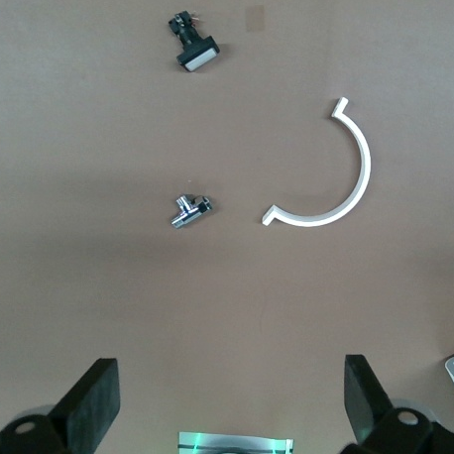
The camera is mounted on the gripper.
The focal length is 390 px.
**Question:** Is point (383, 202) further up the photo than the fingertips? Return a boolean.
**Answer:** true

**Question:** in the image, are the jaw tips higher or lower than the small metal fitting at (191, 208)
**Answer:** lower

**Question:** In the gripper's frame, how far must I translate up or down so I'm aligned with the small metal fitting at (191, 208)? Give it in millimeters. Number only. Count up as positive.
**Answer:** 47

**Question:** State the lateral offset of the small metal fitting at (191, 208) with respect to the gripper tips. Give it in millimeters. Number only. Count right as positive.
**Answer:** -80

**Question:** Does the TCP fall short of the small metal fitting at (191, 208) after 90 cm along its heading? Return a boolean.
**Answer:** false

